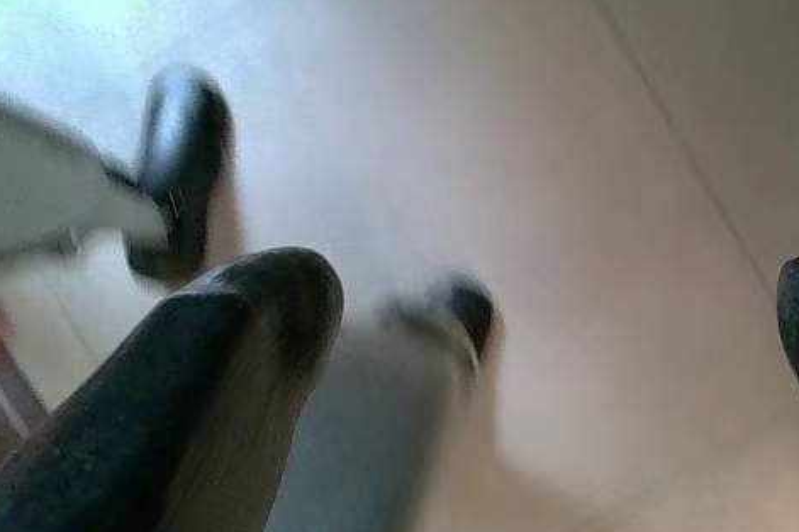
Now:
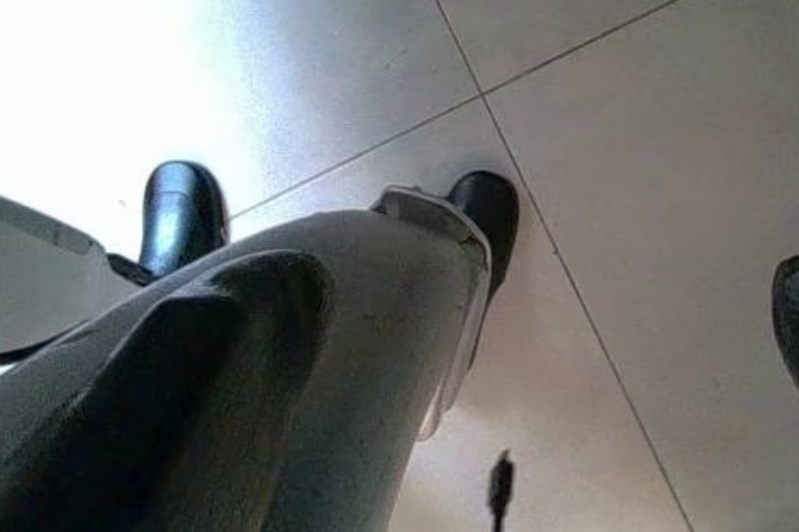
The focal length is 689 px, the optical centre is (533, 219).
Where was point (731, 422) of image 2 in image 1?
[794, 126]
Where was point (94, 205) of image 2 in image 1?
out of view
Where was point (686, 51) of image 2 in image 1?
out of view
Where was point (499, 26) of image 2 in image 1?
out of view
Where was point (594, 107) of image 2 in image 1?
out of view
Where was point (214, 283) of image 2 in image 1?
on the gripper
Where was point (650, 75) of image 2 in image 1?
out of view
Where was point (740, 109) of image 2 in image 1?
out of view
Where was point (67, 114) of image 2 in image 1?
out of view
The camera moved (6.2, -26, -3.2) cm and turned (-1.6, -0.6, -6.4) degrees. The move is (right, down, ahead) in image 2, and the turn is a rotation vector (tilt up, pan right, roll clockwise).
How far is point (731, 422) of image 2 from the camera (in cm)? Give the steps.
Same point in image 1: (794, 126)
Lens distortion: small
With the camera's turn undone = (794, 126) rotated by (1.6, 0.6, 6.4) degrees = (813, 136)
Shift in y = 136 - 422 = -286 px
Pixels from centre = 136 - 219 = -83 px
Depth = (focal length * move down - pixels from centre * move ahead) / shift = (689 * (-26) - (-83) * (-3.2)) / (-286) = (-17914 - 265.6) / (-286) = -18179.6 / (-286) = 63.6 cm
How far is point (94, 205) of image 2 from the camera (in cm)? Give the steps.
Same point in image 1: out of view, so can't triangulate
Depth by eye ~ 62.6 cm
